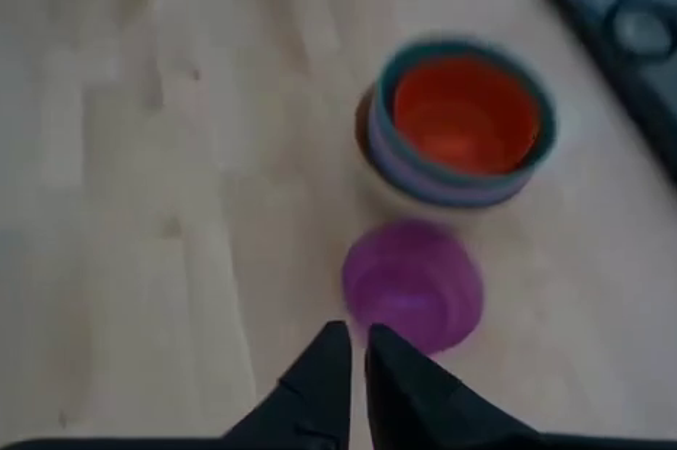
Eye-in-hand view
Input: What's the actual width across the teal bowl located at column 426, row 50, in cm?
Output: Roughly 15.2 centimetres.
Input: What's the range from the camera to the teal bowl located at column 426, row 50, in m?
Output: Somewhere near 0.408 metres.
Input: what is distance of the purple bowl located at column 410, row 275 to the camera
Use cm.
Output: 43.9 centimetres.
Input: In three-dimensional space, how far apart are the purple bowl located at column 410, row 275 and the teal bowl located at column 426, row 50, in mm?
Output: Estimated: 200 millimetres.
